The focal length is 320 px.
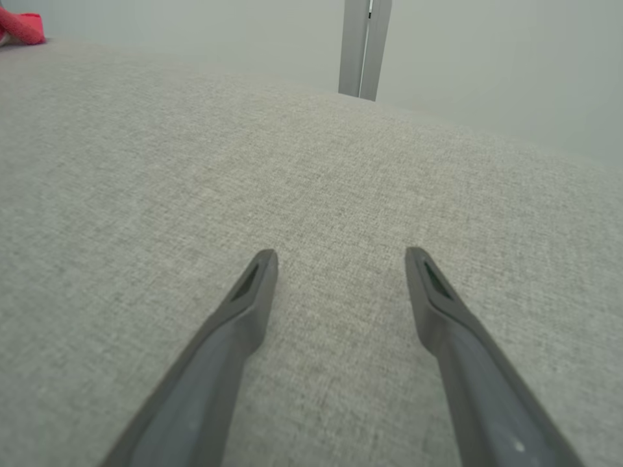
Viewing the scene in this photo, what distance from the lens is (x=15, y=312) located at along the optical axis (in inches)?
3.94

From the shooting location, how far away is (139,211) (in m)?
0.133

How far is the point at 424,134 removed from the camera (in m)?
0.201

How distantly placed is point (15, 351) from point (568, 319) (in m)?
0.172

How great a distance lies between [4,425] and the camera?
7.9 cm

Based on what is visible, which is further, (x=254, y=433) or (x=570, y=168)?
(x=570, y=168)

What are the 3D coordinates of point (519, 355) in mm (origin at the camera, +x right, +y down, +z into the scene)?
(63, 37, 93)

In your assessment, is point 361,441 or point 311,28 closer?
point 361,441

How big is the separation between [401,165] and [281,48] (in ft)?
1.711

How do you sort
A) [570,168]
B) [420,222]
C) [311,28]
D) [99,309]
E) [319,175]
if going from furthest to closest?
1. [311,28]
2. [570,168]
3. [319,175]
4. [420,222]
5. [99,309]

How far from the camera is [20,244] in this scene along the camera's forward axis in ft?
0.392

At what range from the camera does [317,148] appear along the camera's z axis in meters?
0.176

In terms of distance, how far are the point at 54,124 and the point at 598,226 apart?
0.292 metres

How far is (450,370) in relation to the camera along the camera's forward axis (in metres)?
0.070

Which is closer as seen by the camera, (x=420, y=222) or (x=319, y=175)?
(x=420, y=222)

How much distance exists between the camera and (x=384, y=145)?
7.25 inches

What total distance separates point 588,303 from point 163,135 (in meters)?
0.210

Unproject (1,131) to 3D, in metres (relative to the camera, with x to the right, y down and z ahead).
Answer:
(-0.174, -0.057, 0.180)

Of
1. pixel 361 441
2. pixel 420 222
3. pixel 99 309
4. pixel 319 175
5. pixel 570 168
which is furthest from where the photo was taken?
pixel 570 168

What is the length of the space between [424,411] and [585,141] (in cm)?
55.7

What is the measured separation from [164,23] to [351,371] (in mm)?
810

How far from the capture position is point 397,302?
0.345 feet

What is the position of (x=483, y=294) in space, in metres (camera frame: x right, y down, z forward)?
(0.060, 0.021, 0.109)
